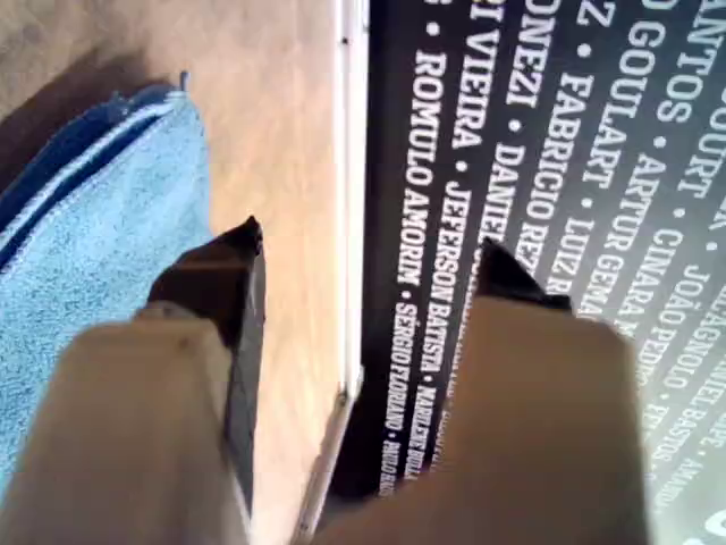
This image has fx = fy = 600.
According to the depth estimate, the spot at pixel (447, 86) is 22 inches from the camera.
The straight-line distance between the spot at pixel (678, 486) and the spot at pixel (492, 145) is 27 inches.
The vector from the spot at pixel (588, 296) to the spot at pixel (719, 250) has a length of 6 inches.
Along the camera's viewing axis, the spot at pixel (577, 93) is 21 inches out.
